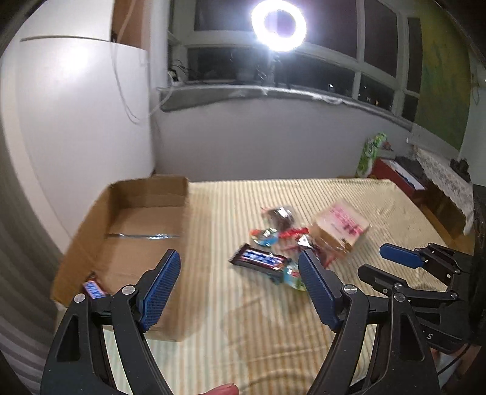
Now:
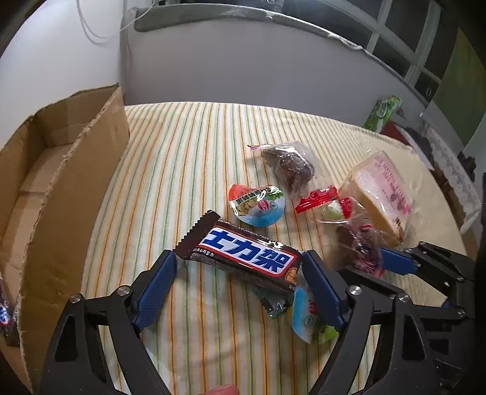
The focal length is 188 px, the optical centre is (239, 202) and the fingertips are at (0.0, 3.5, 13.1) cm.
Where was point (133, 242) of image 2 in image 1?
[205, 257]
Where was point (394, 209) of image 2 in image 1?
[344, 234]
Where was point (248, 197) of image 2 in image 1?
[260, 234]
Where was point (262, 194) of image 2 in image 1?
[267, 232]
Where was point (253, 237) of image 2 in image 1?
[264, 252]
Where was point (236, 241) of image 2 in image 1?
[256, 254]
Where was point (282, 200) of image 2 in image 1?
[277, 234]
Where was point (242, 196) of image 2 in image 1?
[257, 233]
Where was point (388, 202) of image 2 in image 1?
[338, 231]
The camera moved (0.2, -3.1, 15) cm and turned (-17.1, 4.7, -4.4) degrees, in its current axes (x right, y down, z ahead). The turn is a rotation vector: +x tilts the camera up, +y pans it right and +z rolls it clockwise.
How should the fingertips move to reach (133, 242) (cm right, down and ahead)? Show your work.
Match in image 1: (205, 257)
Lens distortion: too large to triangulate
Depth by eye ≈ 11.2 cm
Right of the camera ≈ -7.3 cm
Down from the camera ≈ 2.7 cm
From the fingertips = (right, down, depth) − fingertips = (-7.3, 2.7, 11.2) − (0.0, 3.5, 13.1) = (-7.3, -0.8, -1.9) cm
Between the fingers? no
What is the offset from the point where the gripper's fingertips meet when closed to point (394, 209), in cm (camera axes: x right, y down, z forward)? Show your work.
Match in image 1: (344, 234)
Lens distortion: too large to triangulate
Depth by eye ≈ 12.6 cm
Right of the camera ≈ 14.1 cm
Down from the camera ≈ 0.7 cm
From the fingertips = (right, down, depth) − fingertips = (14.1, 0.7, 12.6) − (0.0, 3.5, 13.1) = (14.1, -2.8, -0.5) cm
Between the fingers? no
